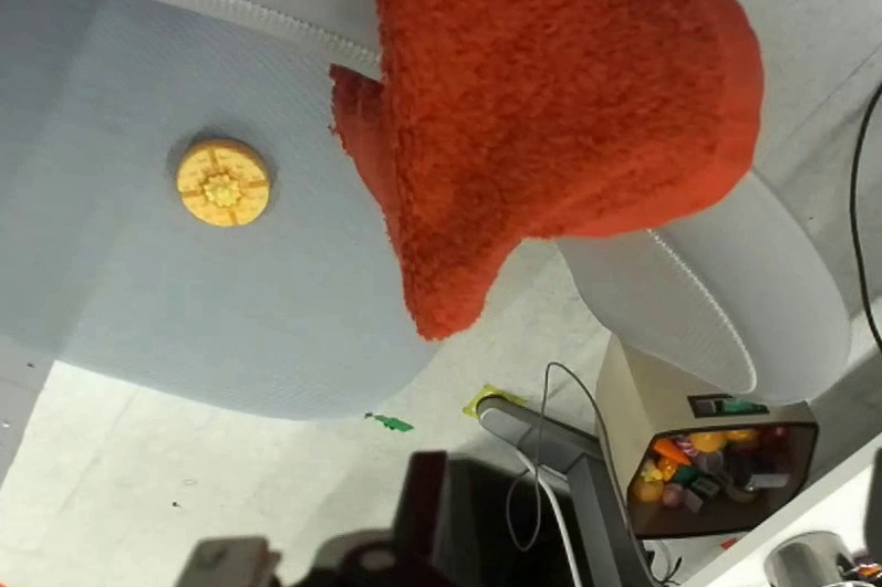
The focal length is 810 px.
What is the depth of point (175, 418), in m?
1.432
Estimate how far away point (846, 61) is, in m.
1.099
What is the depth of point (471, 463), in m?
1.579
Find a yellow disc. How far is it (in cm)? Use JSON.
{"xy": [222, 182], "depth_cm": 66.4}
